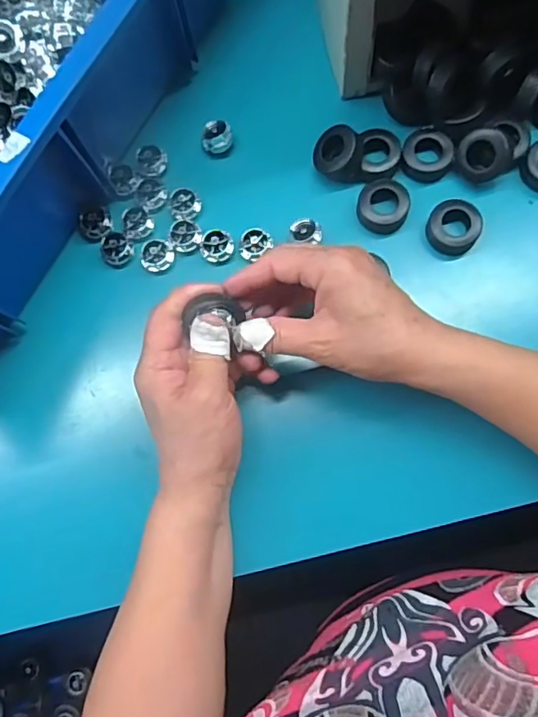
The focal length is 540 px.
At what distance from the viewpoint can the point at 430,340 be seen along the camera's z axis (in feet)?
1.01

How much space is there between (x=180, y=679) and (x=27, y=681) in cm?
41.8

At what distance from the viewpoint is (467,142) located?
0.40 m

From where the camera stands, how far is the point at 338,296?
31.0cm

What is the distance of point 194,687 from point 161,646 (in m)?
0.03

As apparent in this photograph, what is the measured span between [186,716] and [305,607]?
278 mm

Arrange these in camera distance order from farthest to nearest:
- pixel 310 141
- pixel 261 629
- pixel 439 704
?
pixel 261 629
pixel 310 141
pixel 439 704

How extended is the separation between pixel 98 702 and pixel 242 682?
0.846 ft

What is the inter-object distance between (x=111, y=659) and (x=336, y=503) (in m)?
0.18

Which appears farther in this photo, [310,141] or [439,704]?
[310,141]

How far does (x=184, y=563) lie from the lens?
0.32 metres

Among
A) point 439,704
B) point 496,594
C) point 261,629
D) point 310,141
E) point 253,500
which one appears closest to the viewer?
point 439,704

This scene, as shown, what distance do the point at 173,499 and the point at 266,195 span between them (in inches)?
9.83

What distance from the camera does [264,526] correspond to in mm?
391

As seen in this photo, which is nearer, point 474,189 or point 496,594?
point 496,594

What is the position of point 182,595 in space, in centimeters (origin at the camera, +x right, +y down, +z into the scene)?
(-5.1, 13.9, 31.6)

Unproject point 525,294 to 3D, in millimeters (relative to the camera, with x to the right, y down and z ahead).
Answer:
(188, -47, 395)

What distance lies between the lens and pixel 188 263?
1.372ft

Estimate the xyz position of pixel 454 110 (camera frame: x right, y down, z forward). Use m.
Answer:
(0.141, -0.188, 0.409)

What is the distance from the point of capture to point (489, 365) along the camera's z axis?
0.31m

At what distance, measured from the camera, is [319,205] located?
0.43 metres

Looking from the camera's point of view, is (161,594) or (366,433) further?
(366,433)

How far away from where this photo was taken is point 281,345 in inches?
12.90
